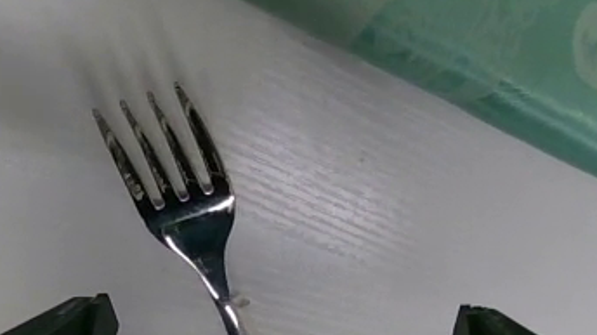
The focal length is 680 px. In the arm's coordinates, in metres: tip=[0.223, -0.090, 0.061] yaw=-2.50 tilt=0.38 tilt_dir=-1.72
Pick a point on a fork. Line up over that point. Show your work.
Fork: pixel (190, 217)
Spot straight below the gripper: (235, 193)
Error right in the picture ≈ -0.013 m
Error up in the picture ≈ -0.006 m
Picture right, in the arm's axes = (cos(yaw), sin(yaw)) = (cos(-2.50), sin(-2.50)) = (-0.801, -0.598)
Picture up, in the arm's axes = (-sin(yaw), cos(yaw)) = (0.598, -0.801)
Move = error right * picture right + error up * picture up = -0.013 * (-0.801, -0.598) + (-0.006) * (0.598, -0.801) = (0.007, 0.013) m
New position = tip + move = (0.223, -0.090) + (0.007, 0.013) = (0.230, -0.077) m
Distance to move = sqrt(0.007^2 + 0.013^2) = 0.015 m
Already lined up (within 0.02 m)? 0.015 < 0.02, so yes
